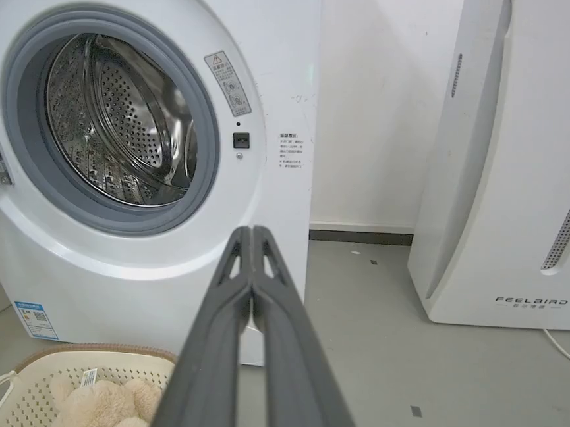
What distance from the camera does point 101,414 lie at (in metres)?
0.443

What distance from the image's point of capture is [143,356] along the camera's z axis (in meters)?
0.516

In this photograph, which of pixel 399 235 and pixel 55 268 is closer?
pixel 55 268

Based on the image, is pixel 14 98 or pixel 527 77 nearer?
pixel 14 98

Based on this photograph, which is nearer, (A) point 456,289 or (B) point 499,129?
(B) point 499,129

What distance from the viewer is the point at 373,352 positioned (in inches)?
28.27

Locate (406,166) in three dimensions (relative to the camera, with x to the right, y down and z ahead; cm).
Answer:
(33.7, -13.3, 95.2)

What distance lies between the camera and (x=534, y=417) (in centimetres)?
59.8

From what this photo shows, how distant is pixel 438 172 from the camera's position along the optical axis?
0.747 m

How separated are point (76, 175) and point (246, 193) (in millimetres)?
344

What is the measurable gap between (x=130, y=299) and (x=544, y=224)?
76.5 centimetres

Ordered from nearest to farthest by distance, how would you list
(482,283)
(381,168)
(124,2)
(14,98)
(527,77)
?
1. (124,2)
2. (14,98)
3. (527,77)
4. (482,283)
5. (381,168)

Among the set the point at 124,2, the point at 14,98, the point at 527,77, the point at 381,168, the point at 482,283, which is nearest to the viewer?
the point at 124,2

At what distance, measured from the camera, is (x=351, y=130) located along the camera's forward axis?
914mm

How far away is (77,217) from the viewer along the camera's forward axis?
0.517 m

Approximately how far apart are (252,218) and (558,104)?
505 mm

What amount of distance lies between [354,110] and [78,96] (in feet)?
2.291

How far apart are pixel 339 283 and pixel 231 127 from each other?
0.622 metres

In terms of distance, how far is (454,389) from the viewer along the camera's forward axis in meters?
0.647

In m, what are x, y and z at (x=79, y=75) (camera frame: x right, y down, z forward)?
(-0.488, -0.331, 0.714)

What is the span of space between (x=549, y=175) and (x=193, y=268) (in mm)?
616

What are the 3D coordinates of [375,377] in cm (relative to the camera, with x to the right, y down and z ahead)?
(18.0, 33.0, 66.4)

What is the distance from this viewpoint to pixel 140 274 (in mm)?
547
